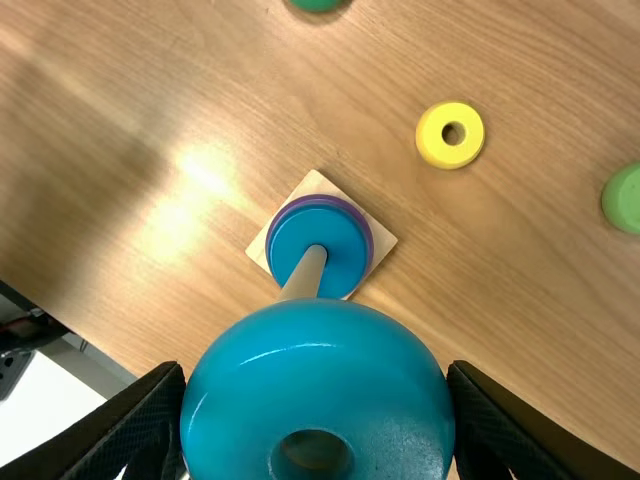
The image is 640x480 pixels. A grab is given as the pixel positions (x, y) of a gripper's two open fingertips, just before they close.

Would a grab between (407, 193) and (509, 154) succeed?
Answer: No

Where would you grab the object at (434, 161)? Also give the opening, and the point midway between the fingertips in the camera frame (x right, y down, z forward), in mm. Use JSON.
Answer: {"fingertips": [[427, 93], [465, 179]], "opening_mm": 71, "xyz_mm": [100, -79, 291]}

